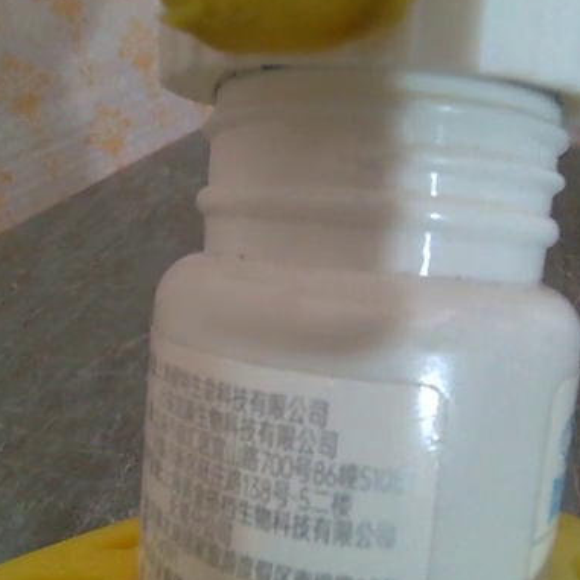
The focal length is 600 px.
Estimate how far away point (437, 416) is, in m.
0.050
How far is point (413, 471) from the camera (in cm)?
5.0
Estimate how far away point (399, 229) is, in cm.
5.2
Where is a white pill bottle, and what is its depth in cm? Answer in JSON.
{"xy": [366, 352], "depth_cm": 5.0}
